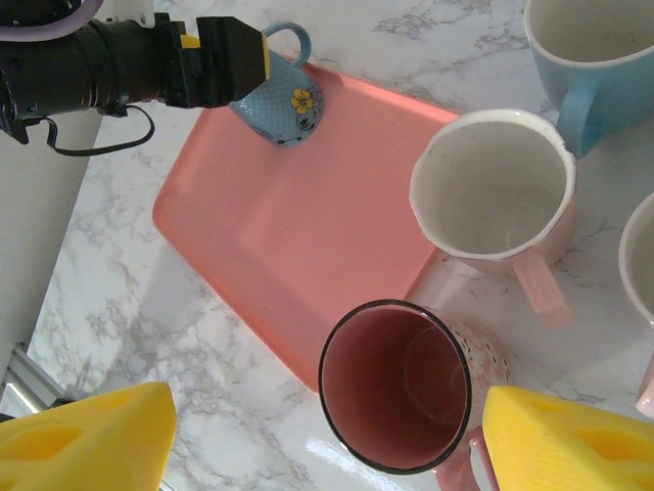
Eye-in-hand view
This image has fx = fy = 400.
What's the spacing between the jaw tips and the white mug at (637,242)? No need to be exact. 17cm
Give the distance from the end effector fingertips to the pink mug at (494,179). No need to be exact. 23cm
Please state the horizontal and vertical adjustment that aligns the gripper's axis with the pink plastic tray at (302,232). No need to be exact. left by 3cm; down by 8cm
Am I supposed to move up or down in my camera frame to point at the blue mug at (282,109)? up
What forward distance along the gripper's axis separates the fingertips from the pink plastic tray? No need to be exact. 31cm
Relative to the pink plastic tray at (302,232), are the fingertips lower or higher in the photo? lower
